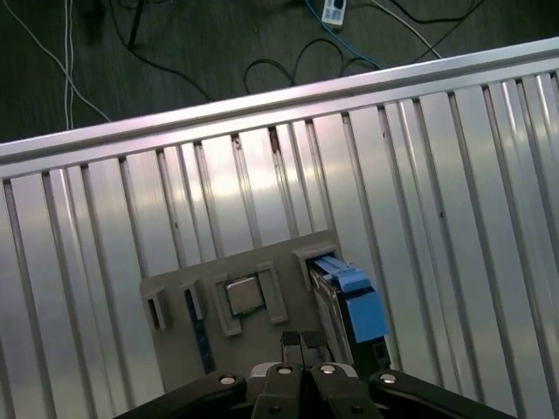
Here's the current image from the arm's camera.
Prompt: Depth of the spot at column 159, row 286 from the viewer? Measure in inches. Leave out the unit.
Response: 13.7

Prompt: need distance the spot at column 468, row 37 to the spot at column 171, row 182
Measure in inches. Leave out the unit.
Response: 53.7

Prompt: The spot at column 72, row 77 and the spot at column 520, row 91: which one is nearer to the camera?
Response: spot at column 520, row 91

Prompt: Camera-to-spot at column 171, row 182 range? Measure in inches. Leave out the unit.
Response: 14.3

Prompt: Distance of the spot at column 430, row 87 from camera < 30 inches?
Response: Yes

